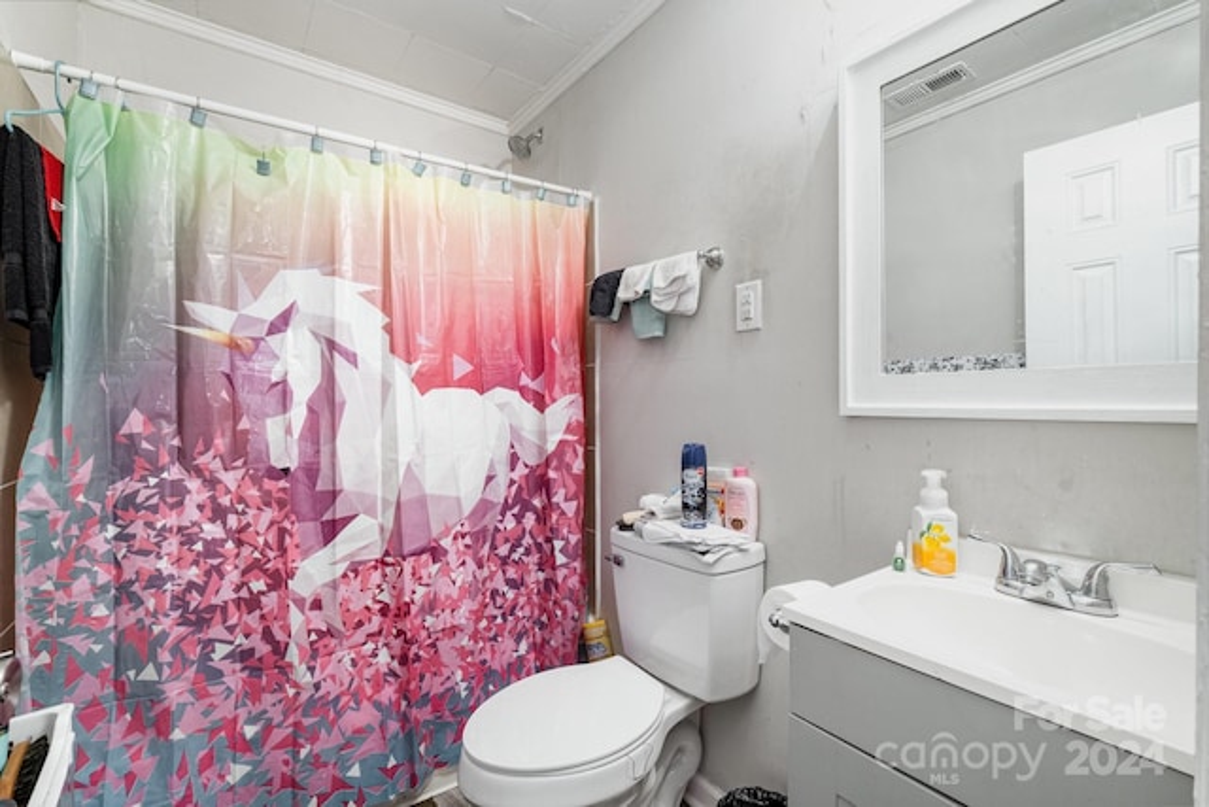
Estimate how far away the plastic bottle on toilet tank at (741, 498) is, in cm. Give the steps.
Edge pixels: (741, 466), (741, 533)
Real span ≈ 17.3 cm
Span in the image = 533 - 466 = 67 px
Focal length ≈ 520 px
Distance = focal length * real span / span in the image = 520 * 17.3 / 67 = 134.3 cm
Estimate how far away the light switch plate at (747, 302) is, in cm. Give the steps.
Edge pixels: (749, 280), (749, 331)
Real span ≈ 13.1 cm
Span in the image = 331 - 280 = 51 px
Distance = focal length * real span / span in the image = 520 * 13.1 / 51 = 133.6 cm
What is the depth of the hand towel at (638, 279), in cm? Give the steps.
Edge pixels: (654, 261), (619, 301)
Real span ≈ 16.4 cm
Span in the image = sqrt((654 - 619)^2 + (301 - 261)^2) = 53 px
Distance = focal length * real span / span in the image = 520 * 16.4 / 53 = 160.9 cm
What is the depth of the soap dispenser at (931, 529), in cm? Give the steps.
Edge pixels: (934, 469), (934, 576)
Real span ≈ 19.6 cm
Span in the image = 576 - 469 = 107 px
Distance = focal length * real span / span in the image = 520 * 19.6 / 107 = 95.3 cm
